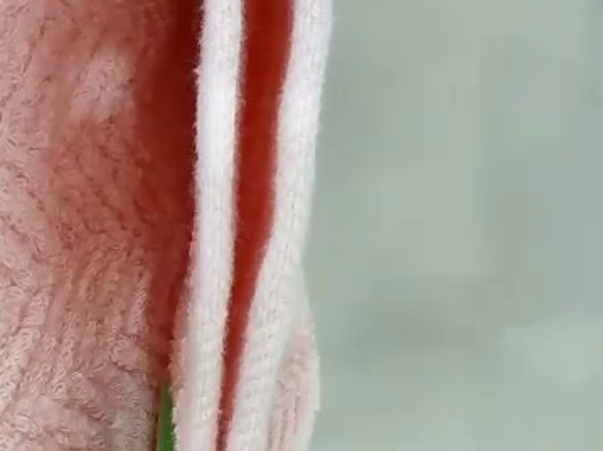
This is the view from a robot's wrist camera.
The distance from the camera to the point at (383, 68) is 0.505 metres.
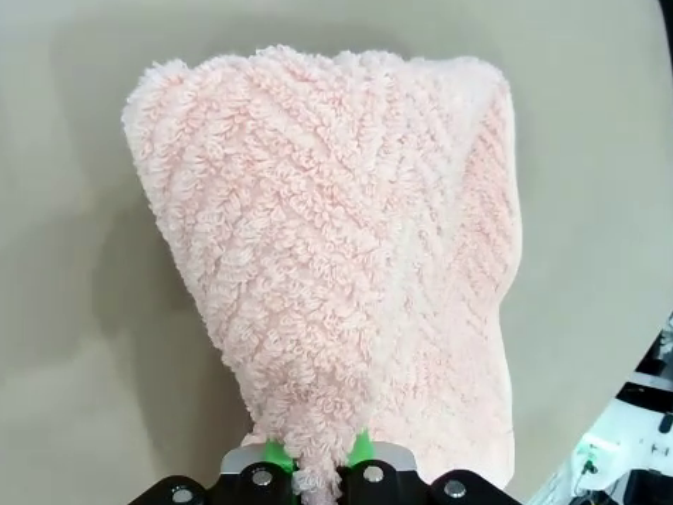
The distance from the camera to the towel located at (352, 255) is 0.125 metres.
